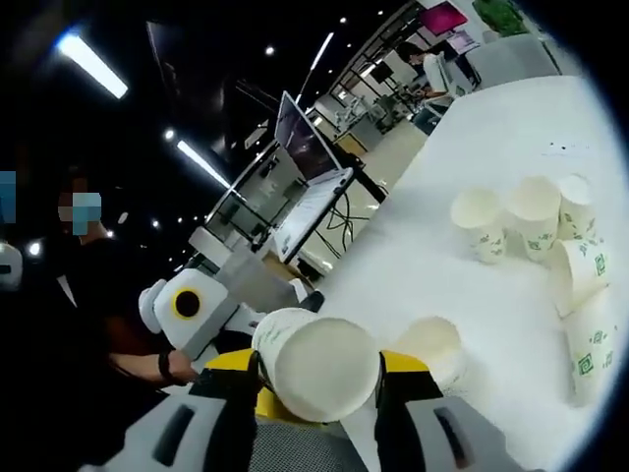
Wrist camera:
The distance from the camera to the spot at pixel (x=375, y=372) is 7.9 centimetres.
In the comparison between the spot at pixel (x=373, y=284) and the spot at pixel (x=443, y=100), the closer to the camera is the spot at pixel (x=373, y=284).
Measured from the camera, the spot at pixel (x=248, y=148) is 475.1 centimetres away.
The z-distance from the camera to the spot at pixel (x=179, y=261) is 506.7 centimetres.
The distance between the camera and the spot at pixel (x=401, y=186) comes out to 55.5 centimetres.
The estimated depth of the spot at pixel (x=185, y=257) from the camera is 514.4 centimetres.
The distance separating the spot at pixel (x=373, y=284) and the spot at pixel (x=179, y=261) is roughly 620.5 centimetres.
